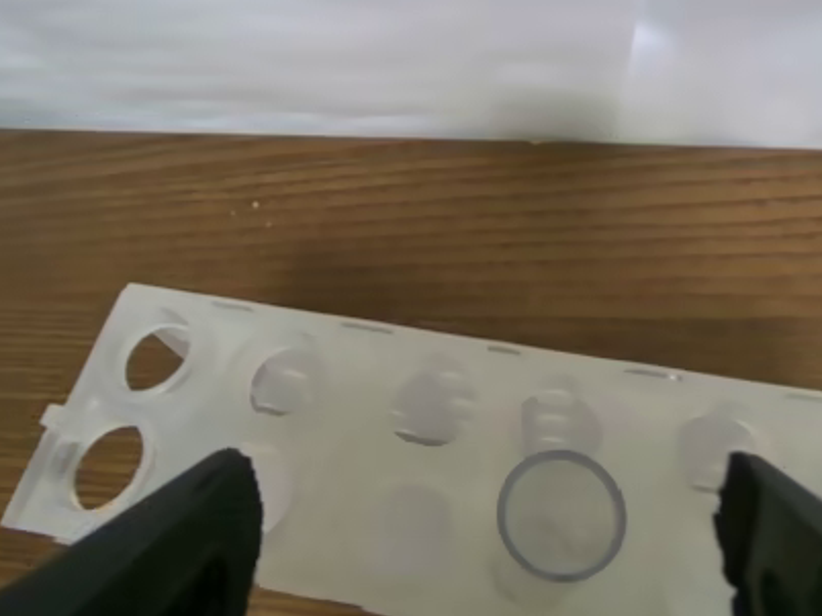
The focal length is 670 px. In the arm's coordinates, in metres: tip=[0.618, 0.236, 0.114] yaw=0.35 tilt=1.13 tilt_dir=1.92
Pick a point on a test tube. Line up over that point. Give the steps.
Test tube: pixel (559, 518)
Where the gripper would land: (505, 528)
Error right in the picture ≈ 0.010 m
Error up in the picture ≈ 0.002 m
Picture right, in the arm's axes = (cos(yaw), sin(yaw)) = (cos(0.35), sin(0.35)) = (0.939, 0.343)
Picture up, in the arm's axes = (-sin(yaw), cos(yaw)) = (-0.343, 0.939)
Move = error right × picture right + error up × picture up = 0.010 × (0.939, 0.343) + 0.002 × (-0.343, 0.939) = (0.009, 0.005) m
Target = tip + move = (0.618, 0.236) + (0.009, 0.005) = (0.627, 0.241) m
Length of the move = √(0.009² + 0.005²) = 0.010 m
Lined up already (within 0.02 m)? 0.010 < 0.02, so yes
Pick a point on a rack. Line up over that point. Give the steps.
Rack: pixel (346, 424)
Where the gripper would land: (505, 528)
Error right in the picture ≈ -0.033 m
Error up in the picture ≈ 0.018 m
Picture right, in the arm's axes = (cos(yaw), sin(yaw)) = (cos(0.35), sin(0.35)) = (0.939, 0.343)
Picture up, in the arm's axes = (-sin(yaw), cos(yaw)) = (-0.343, 0.939)
Move = error right × picture right + error up × picture up = -0.033 × (0.939, 0.343) + 0.018 × (-0.343, 0.939) = (-0.037, 0.006) m
Target = tip + move = (0.618, 0.236) + (-0.037, 0.006) = (0.581, 0.242) m
Length of the move = √((-0.037)² + 0.006²) = 0.037 m
Lined up already (within 0.02 m)? 0.037 ≥ 0.02, so no
